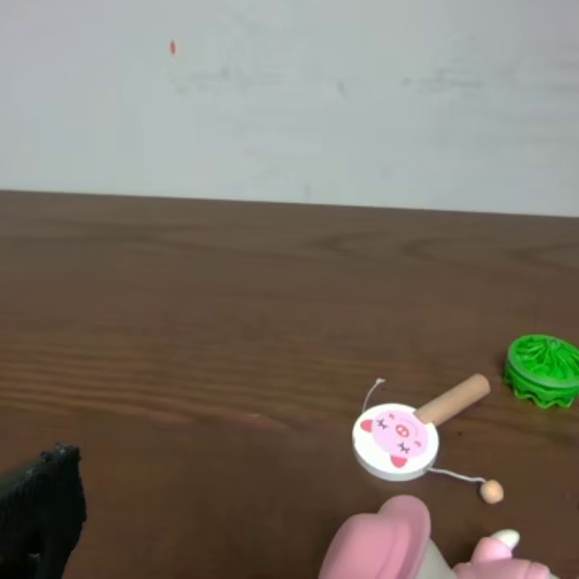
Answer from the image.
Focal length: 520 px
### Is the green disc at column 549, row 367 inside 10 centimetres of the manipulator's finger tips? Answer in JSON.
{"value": false}

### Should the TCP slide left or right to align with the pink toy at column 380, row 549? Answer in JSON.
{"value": "right"}

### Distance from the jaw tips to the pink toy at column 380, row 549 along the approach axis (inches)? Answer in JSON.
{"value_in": 2.6}

